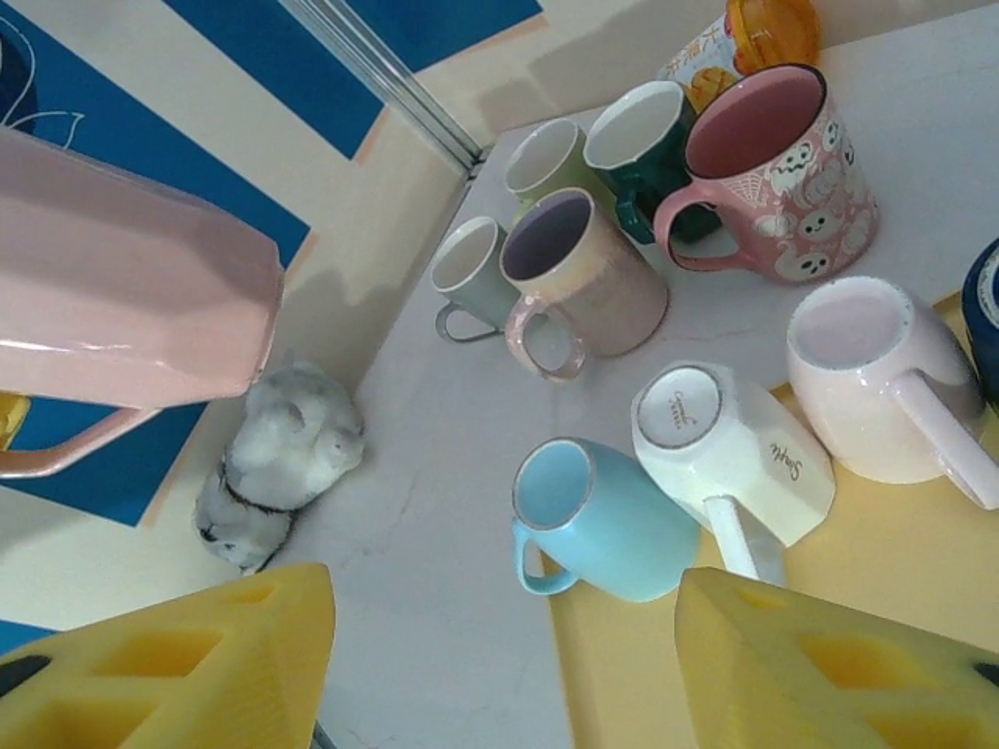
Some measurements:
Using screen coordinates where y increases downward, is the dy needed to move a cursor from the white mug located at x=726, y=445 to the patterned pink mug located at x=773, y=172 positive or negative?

negative

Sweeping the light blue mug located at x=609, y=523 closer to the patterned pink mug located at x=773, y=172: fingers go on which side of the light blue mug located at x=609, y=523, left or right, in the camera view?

left

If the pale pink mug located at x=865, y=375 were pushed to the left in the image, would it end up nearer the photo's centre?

yes

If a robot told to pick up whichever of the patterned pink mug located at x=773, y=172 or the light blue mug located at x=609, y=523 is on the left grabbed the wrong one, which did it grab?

the patterned pink mug

